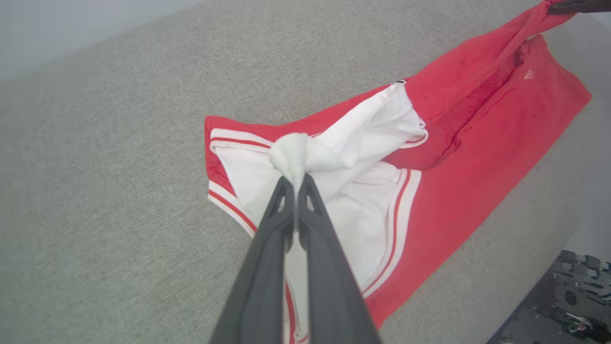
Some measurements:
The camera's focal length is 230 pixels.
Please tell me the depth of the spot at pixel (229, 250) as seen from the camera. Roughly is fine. around 19 cm
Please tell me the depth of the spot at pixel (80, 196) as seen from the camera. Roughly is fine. around 19 cm
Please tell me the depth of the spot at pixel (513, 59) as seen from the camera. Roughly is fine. around 29 cm
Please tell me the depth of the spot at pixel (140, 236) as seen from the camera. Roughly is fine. around 18 cm
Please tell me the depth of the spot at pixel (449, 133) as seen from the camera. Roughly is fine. around 24 cm
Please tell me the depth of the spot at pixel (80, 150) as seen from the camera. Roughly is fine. around 21 cm
